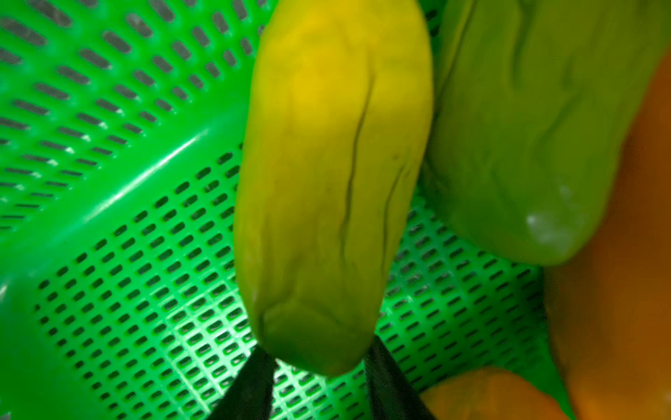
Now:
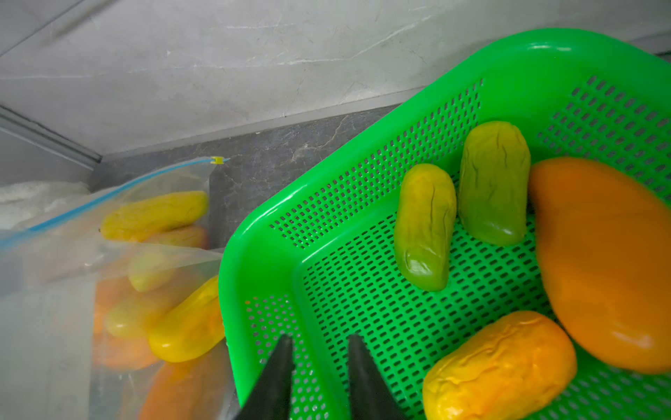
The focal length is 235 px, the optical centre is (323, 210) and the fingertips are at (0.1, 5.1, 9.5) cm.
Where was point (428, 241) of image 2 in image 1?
[332, 279]
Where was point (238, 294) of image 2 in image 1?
out of view
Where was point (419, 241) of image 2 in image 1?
[302, 277]
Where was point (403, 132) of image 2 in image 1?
out of view
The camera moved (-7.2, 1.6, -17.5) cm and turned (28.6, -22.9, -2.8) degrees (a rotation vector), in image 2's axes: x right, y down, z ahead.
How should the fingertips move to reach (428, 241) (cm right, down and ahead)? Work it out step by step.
Same point in image 1: (332, 279)
Lens distortion: small
Without the rotation = (332, 279) rotated by (-28.6, 22.9, 2.8) degrees = (450, 473)
Shift in y = 473 − 241 = 232 px
Pixels from centre = 473 − 210 = 263 px
Depth = (focal length × move down − pixels from centre × move ahead) ÷ shift = (235 × 1.6 − 263 × (-17.5)) ÷ 232 = (376 − (-4602.5)) ÷ 232 = 4978.5 ÷ 232 = 21.5 cm
Right of the camera ≈ 9.7 cm
Down from the camera ≈ 2.6 cm
From the fingertips = (right, down, depth) − fingertips = (9.7, 2.6, 21.5) − (0.1, 5.1, 9.5) = (9.6, -2.5, 12.0) cm
Would closing now pinch that exact spot? no
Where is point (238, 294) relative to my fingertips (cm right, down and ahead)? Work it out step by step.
Same point in image 1: out of view, so can't triangulate
Depth ≈ 22.6 cm
Right of the camera ≈ -8.1 cm
Down from the camera ≈ 7.5 cm
From the fingertips = (right, down, depth) − fingertips = (-8.1, 7.5, 22.6) − (0.1, 5.1, 9.5) = (-8.2, 2.4, 13.1) cm
Would closing now pinch that exact spot? no
